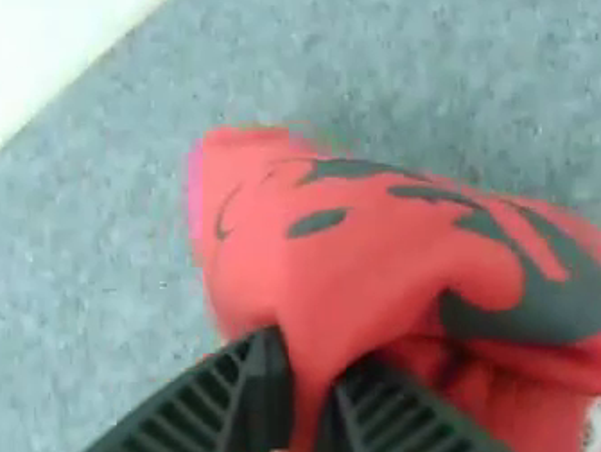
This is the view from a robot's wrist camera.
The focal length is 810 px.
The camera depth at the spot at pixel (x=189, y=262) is 0.40 m.
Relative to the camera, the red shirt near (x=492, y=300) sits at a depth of 0.12 m.
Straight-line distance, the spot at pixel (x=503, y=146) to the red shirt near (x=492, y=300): 0.27 m.
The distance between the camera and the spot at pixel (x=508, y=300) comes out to 0.12 m.
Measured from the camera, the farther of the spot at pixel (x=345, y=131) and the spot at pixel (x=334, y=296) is the spot at pixel (x=345, y=131).
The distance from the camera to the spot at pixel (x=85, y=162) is 0.45 m.
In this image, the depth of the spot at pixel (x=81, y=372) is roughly 0.40 m.
